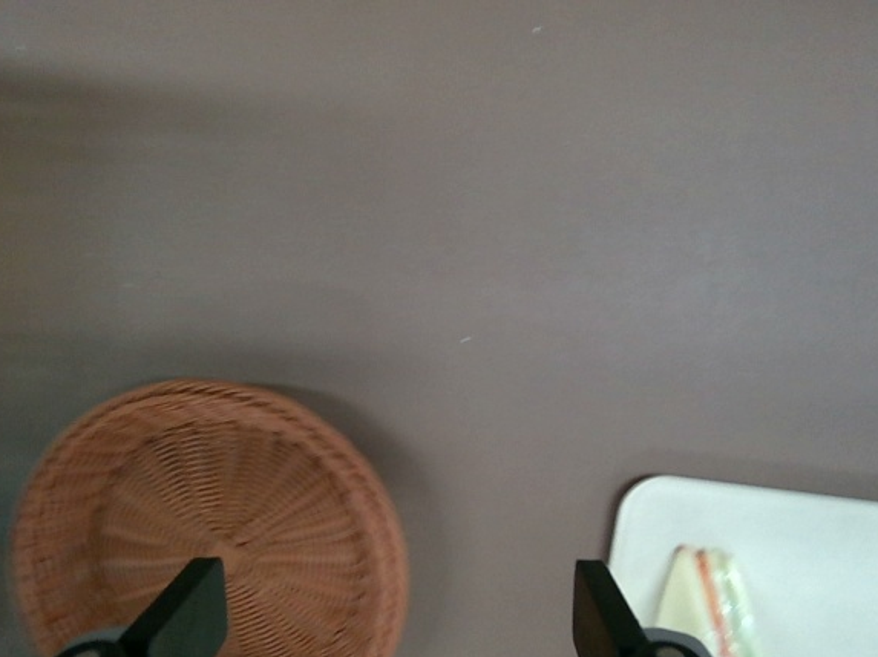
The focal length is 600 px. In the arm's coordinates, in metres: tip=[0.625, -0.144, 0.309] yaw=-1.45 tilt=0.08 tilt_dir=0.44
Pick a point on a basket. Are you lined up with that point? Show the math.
Basket: pixel (207, 542)
Where the gripper would land: (440, 405)
Gap right in the image ~ -0.187 m
Gap up in the image ~ -0.107 m
Image right, in the arm's axes = (cos(yaw), sin(yaw)) = (cos(-1.45), sin(-1.45)) = (0.121, -0.993)
Image up, in the arm's axes = (-sin(yaw), cos(yaw)) = (0.993, 0.121)
Move = gap right * image right + gap up * image up = -0.187 * (0.121, -0.993) + (-0.107) * (0.993, 0.121) = (-0.129, 0.173) m
Target = tip + move = (0.625, -0.144) + (-0.129, 0.173) = (0.496, 0.029) m
Distance to move = sqrt((-0.129)**2 + 0.173**2) = 0.216 m
Lined up (within 0.02 m)? 0.216 >= 0.02, so no
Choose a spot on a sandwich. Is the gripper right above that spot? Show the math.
Sandwich: pixel (708, 602)
Where the gripper would land: (440, 405)
Gap right in the image ~ 0.216 m
Gap up in the image ~ -0.165 m
Image right, in the arm's axes = (cos(yaw), sin(yaw)) = (cos(-1.45), sin(-1.45)) = (0.121, -0.993)
Image up, in the arm's axes = (-sin(yaw), cos(yaw)) = (0.993, 0.121)
Move = gap right * image right + gap up * image up = 0.216 * (0.121, -0.993) + (-0.165) * (0.993, 0.121) = (-0.138, -0.234) m
Target = tip + move = (0.625, -0.144) + (-0.138, -0.234) = (0.487, -0.378) m
Distance to move = sqrt((-0.138)**2 + (-0.234)**2) = 0.272 m
Lined up (within 0.02 m)? 0.272 >= 0.02, so no
